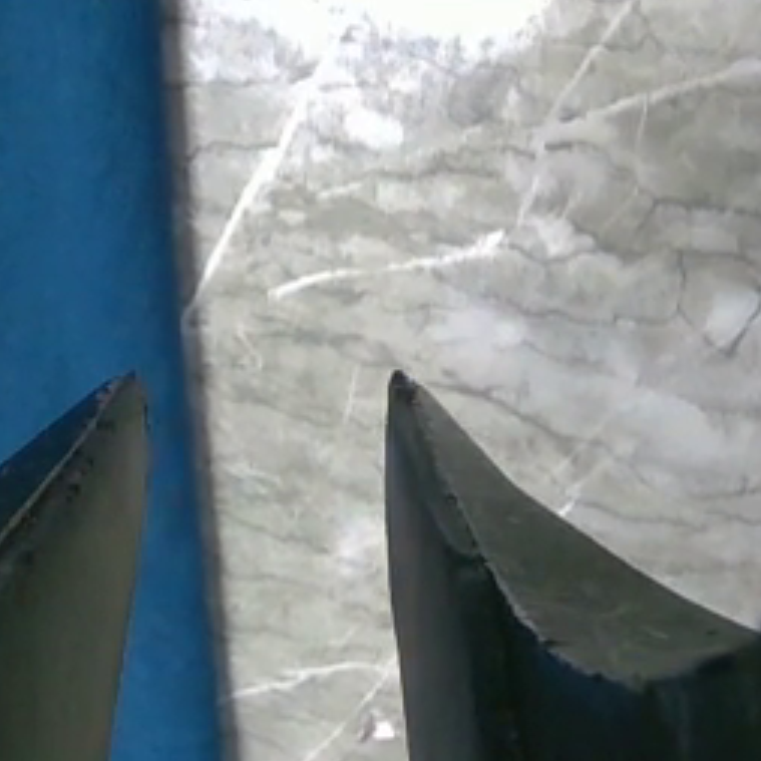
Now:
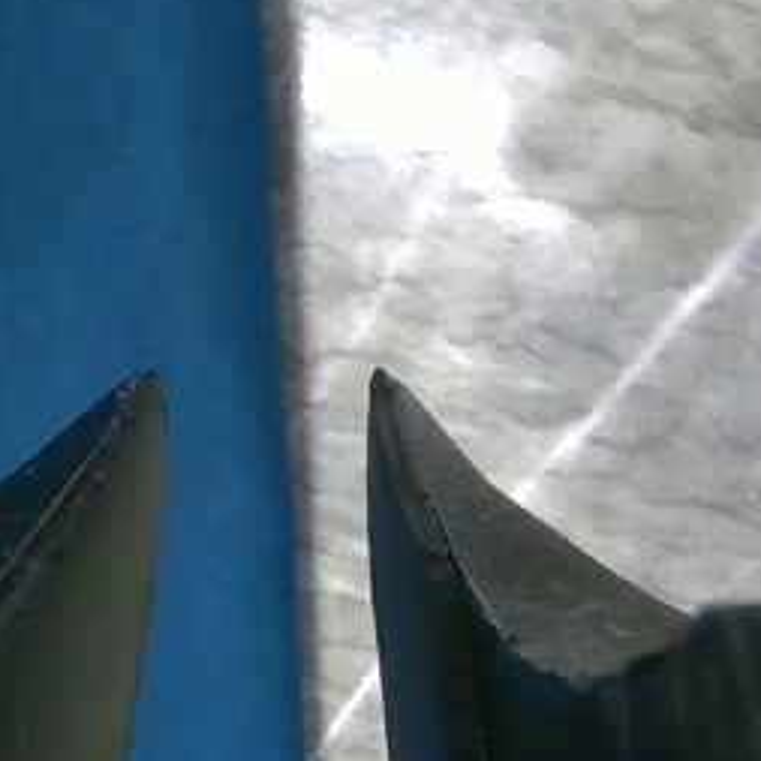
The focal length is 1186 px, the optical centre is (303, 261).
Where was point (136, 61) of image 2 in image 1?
out of view
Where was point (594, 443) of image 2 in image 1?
out of view
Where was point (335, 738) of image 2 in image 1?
[213, 280]
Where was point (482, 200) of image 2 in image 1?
out of view
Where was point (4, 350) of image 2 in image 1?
out of view
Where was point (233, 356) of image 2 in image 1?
out of view
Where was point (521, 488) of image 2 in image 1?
out of view
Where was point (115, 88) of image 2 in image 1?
out of view
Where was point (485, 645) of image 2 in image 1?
on the gripper
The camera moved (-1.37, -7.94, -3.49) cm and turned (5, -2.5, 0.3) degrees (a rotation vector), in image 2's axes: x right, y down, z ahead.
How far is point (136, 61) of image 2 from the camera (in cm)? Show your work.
Match in image 1: out of view, so can't triangulate
Depth by eye ≈ 20.6 cm
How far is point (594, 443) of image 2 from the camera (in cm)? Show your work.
Match in image 1: out of view, so can't triangulate
Depth by eye ≈ 19.6 cm
